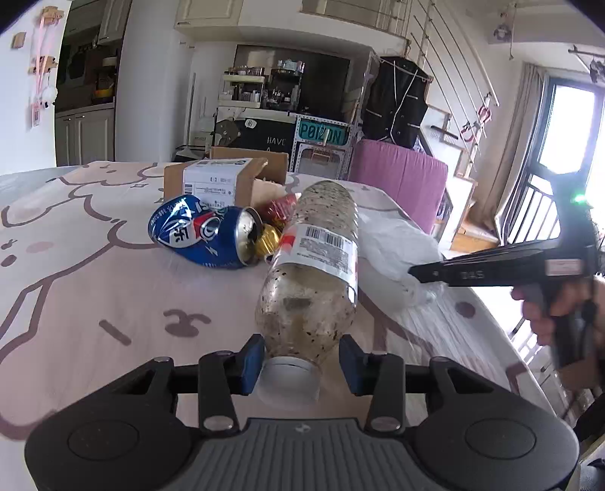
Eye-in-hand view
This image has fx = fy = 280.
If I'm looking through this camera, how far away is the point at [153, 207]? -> Somewhere near 0.35m.
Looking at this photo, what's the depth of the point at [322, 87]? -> I'd estimate 1.95m.
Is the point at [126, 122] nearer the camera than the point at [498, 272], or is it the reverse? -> It's the point at [498, 272].
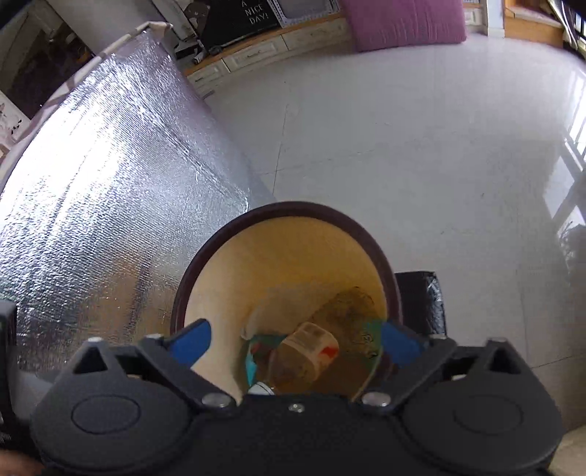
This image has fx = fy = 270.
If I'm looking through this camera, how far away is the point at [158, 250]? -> Somewhere near 0.34m.
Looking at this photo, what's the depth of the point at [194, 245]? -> I'd estimate 0.40m.
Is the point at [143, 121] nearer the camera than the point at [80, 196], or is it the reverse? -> It's the point at [80, 196].
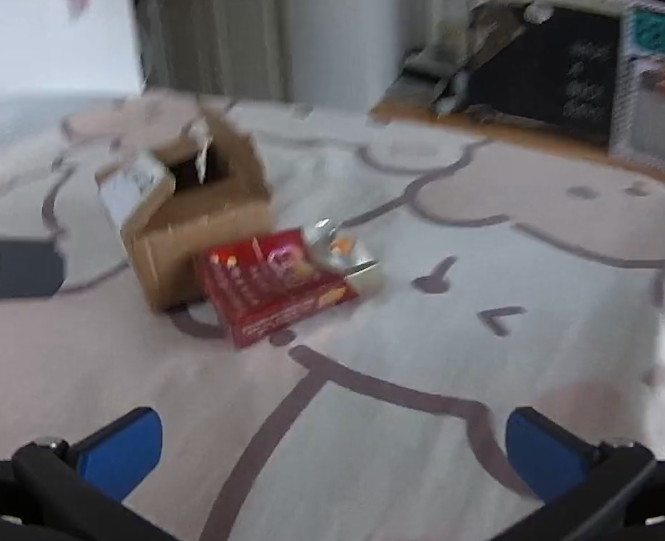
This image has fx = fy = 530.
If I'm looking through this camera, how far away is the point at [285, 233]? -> Somewhere near 0.30m.
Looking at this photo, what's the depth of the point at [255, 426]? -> I'd estimate 0.23m.
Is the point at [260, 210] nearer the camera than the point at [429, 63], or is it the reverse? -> It's the point at [260, 210].
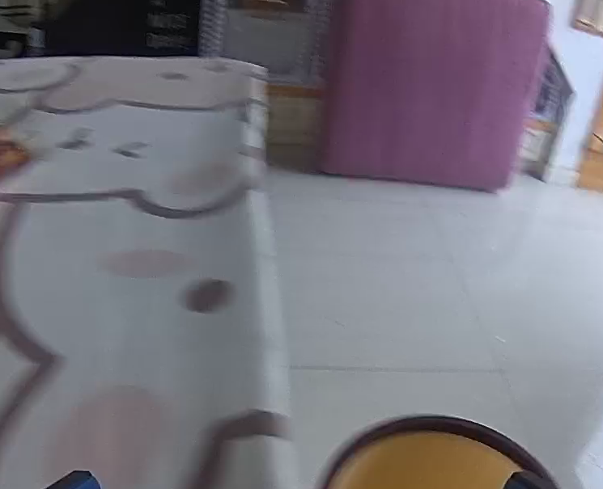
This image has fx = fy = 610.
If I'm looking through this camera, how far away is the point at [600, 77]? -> Somewhere near 2.15m.
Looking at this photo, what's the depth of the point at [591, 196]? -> I'd estimate 2.36m.
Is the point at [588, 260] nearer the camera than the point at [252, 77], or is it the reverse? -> It's the point at [252, 77].
